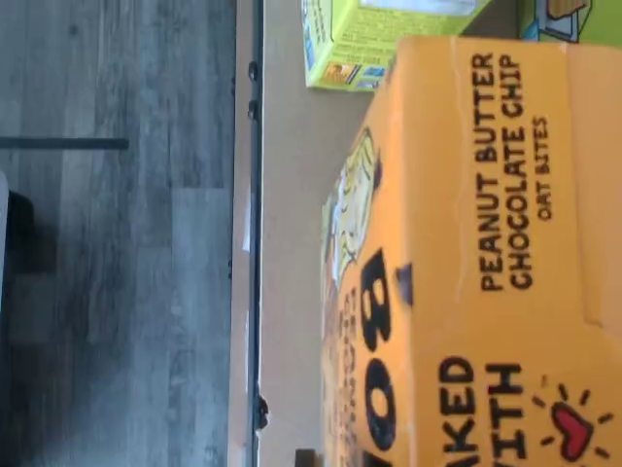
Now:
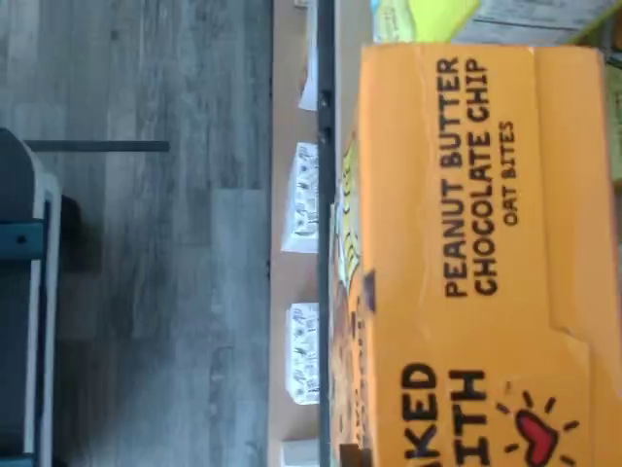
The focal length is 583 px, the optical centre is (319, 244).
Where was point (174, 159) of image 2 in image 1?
[133, 157]
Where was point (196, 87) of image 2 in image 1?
[158, 84]
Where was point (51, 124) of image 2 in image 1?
[5, 120]
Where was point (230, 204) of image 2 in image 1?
[192, 204]
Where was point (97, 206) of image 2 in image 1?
[53, 205]
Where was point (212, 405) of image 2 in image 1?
[171, 410]
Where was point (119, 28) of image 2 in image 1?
[78, 23]
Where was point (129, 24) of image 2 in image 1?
[89, 20]
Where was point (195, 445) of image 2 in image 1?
[153, 451]
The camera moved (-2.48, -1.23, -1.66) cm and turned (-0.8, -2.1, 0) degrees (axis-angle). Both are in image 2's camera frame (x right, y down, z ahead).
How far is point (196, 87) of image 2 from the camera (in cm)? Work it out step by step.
Match in image 1: (158, 84)
Lens distortion: small
Without the rotation = (158, 84) rotated by (0.8, 2.1, 0) degrees = (180, 77)
Shift in x = 180 - 196 = -16 px
Pixels from centre = 180 - 319 = -139 px
Depth = (focal length * move right - pixels from centre * move ahead) / shift = (583 * (-2.48) - (-139) * (-1.66)) / (-16) = (-1445.84 - 230.74) / (-16) = -1676.58 / (-16) = 104.8 cm
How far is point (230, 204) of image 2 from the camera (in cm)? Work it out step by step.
Match in image 1: (192, 204)
Lens distortion: small
Without the rotation = (192, 204) rotated by (0.8, 2.1, 0) degrees = (214, 196)
Shift in x = 214 - 230 = -16 px
Pixels from centre = 214 - 319 = -105 px
Depth = (focal length * move right - pixels from centre * move ahead) / shift = (583 * (-2.48) - (-105) * (-1.66)) / (-16) = (-1445.84 - 174.3) / (-16) = -1620.14 / (-16) = 101.3 cm
